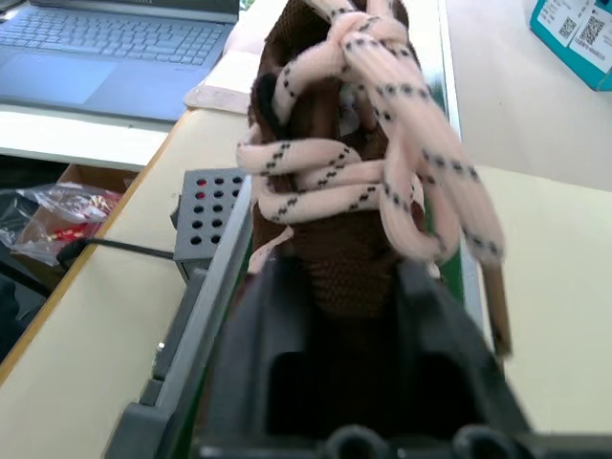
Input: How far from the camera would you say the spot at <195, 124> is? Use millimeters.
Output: Somewhere near 281 millimeters.
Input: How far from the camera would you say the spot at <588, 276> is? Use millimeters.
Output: Somewhere near 215 millimeters.
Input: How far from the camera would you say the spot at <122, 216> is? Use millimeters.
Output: Somewhere near 224 millimeters.
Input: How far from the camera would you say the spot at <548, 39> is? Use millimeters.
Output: Somewhere near 383 millimeters.
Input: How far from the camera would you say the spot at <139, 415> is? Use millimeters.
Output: Somewhere near 111 millimeters.
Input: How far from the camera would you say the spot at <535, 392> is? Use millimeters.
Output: Somewhere near 172 millimeters.
